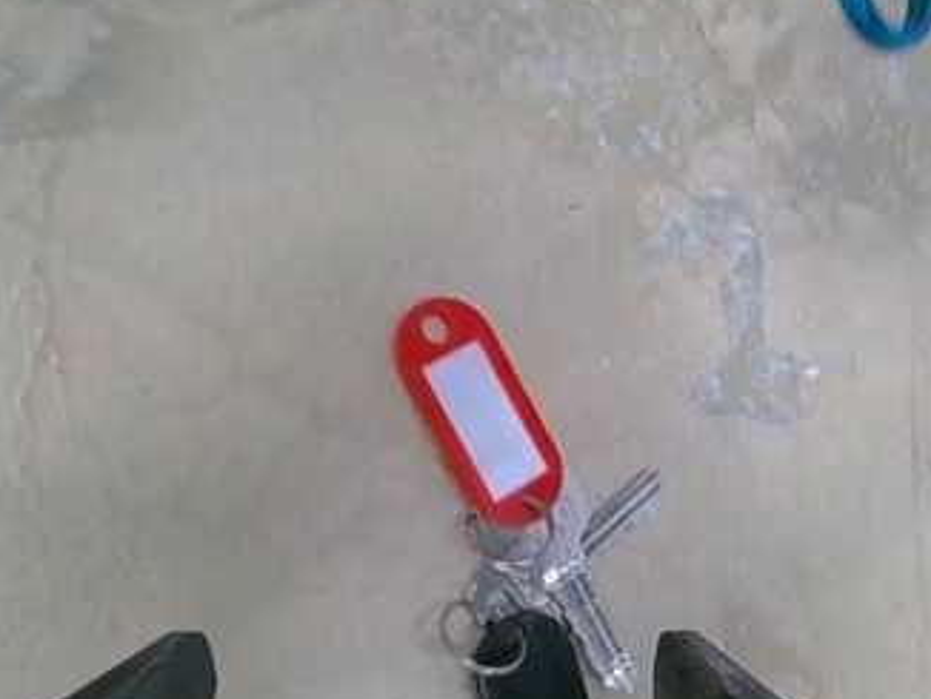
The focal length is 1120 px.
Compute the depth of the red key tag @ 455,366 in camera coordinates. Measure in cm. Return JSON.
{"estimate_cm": 22}
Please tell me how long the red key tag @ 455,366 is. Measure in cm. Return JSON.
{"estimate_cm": 5}
